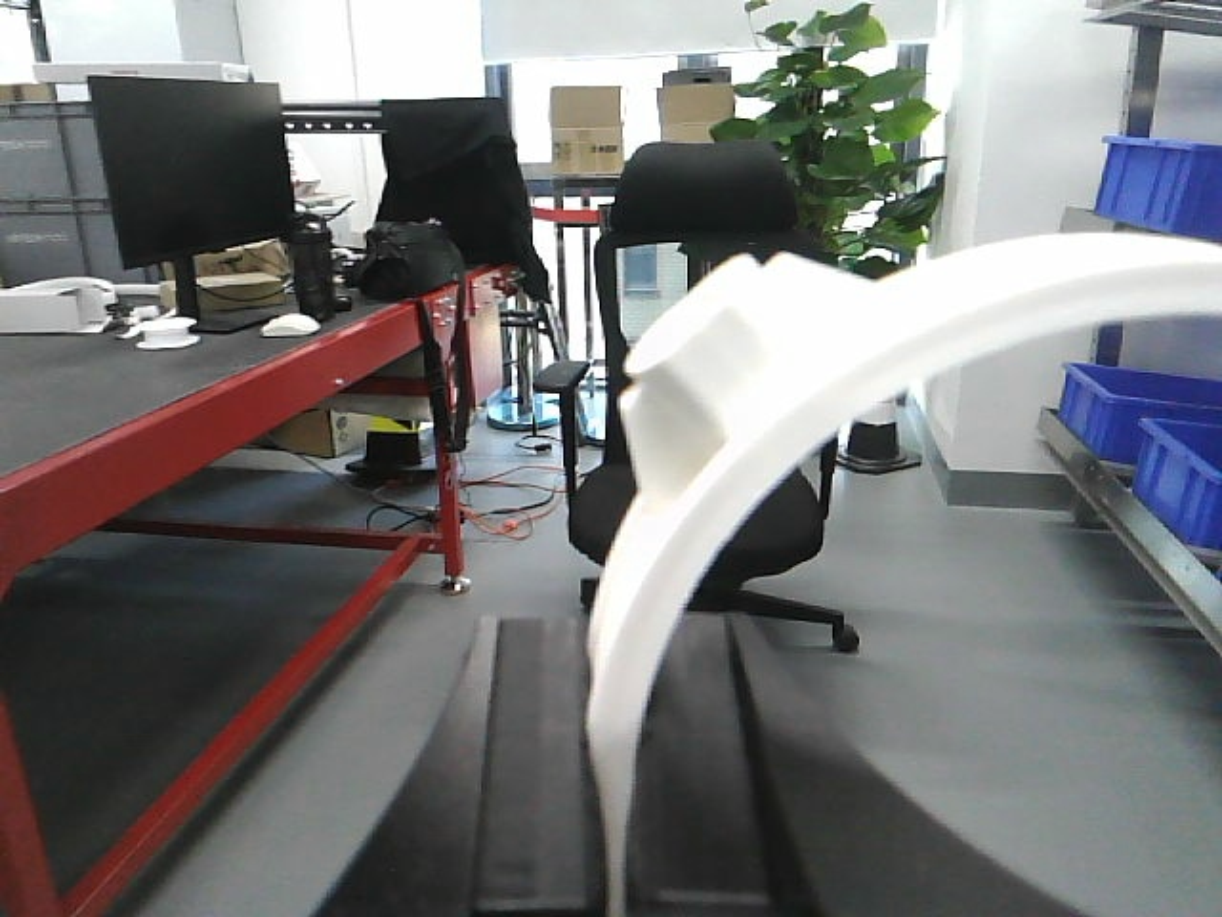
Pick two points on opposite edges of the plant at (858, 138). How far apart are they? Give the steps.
Real span ~ 68.5 cm
Endpoints: (777, 57), (935, 215)
Apparent span = sqrt((935 - 777)**2 + (215 - 57)**2) = 223 px
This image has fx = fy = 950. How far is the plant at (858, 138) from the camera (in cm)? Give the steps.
Distance from the camera = focal length * real span / apparent span = 950 * 68.5 / 223 = 291.8 cm
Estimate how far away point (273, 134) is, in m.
1.967
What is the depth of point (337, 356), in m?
1.759
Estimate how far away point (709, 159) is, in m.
2.019
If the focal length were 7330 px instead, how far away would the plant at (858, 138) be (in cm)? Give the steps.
Distance from the camera = focal length * real span / apparent span = 7330 * 68.5 / 223 = 2251.6 cm
